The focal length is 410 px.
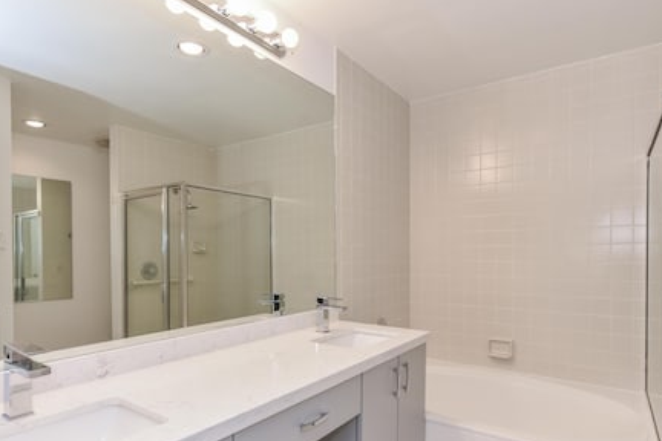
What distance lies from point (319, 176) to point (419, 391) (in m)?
1.14

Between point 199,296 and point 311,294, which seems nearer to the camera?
point 199,296

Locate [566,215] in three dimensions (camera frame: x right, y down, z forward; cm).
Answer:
(138, -2, 241)

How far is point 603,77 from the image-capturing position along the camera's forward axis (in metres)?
2.38

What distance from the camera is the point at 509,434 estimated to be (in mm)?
1687

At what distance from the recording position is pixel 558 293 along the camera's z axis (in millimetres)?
2397

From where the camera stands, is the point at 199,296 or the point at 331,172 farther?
the point at 331,172

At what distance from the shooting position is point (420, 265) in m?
2.86

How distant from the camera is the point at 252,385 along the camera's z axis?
1.08 m

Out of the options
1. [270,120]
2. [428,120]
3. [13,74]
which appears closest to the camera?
[13,74]

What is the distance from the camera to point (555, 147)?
2.48 meters

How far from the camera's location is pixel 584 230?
2.35 metres

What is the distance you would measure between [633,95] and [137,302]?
264 centimetres

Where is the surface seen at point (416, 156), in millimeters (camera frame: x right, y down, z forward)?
(602, -434, 2960)

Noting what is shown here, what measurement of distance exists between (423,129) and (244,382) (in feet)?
7.57

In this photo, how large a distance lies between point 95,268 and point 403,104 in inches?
90.2

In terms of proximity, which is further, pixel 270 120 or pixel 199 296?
pixel 270 120

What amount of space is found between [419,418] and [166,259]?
1270mm

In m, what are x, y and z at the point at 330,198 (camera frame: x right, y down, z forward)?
(-0.01, -0.11, 2.17)

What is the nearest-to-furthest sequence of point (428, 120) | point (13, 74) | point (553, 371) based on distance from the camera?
1. point (13, 74)
2. point (553, 371)
3. point (428, 120)

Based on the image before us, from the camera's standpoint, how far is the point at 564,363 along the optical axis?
2.33 metres

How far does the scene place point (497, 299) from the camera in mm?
2579

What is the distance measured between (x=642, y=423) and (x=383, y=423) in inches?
53.7
